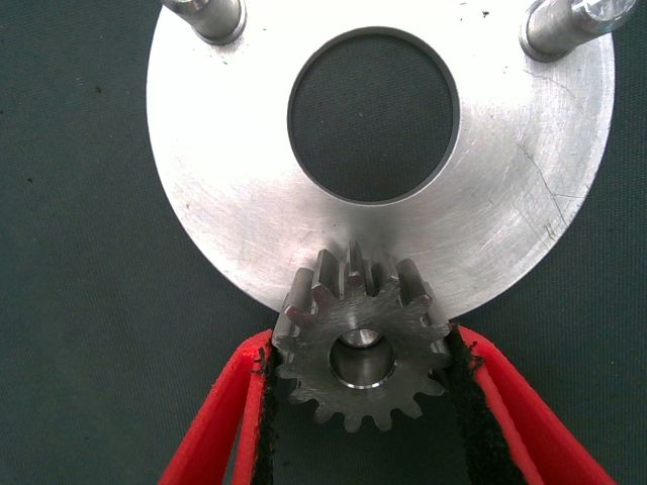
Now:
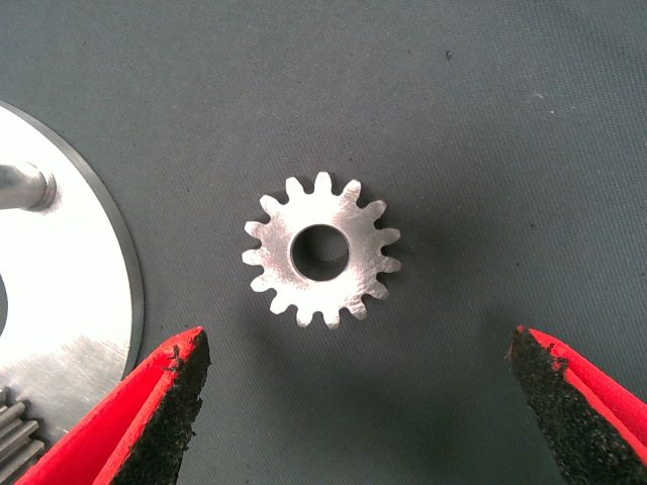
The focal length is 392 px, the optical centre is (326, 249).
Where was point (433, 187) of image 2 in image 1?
out of view
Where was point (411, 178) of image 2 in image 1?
out of view
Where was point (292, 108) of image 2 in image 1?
out of view
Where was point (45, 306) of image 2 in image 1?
[494, 170]
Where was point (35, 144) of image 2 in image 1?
out of view
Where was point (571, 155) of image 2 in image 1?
out of view
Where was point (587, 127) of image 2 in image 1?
out of view
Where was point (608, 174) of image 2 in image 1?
out of view
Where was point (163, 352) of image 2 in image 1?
on the gripper
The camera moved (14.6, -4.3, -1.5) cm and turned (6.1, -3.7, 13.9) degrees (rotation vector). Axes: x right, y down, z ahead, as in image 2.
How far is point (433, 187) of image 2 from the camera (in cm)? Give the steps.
Same point in image 1: out of view, so can't triangulate
Depth by eye ~ 12.0 cm
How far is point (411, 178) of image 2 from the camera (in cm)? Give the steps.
Same point in image 1: out of view, so can't triangulate
Depth by eye ~ 12.1 cm
